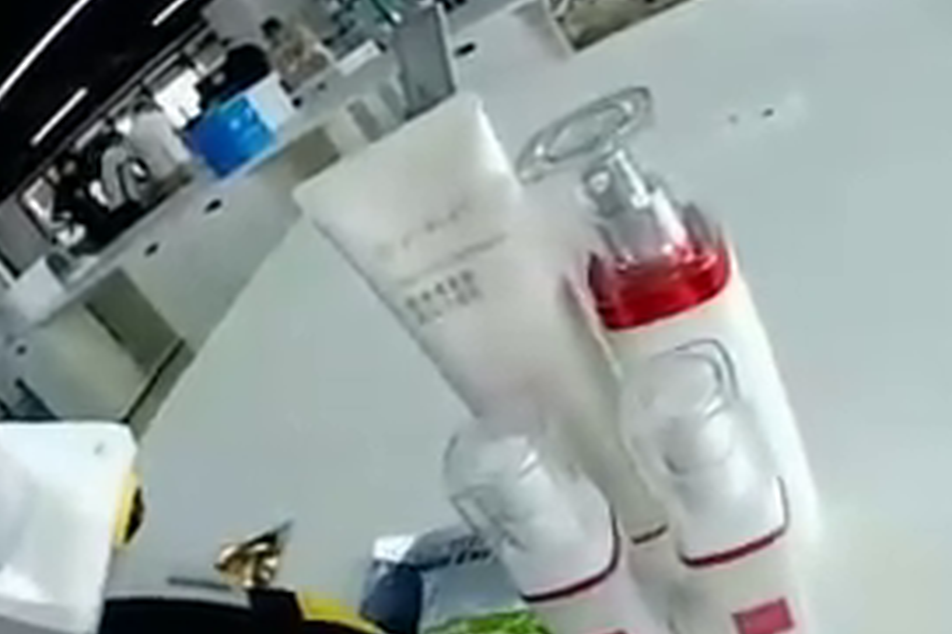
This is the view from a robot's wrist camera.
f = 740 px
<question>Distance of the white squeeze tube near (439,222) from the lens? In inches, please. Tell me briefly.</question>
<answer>7.5in from the camera.</answer>
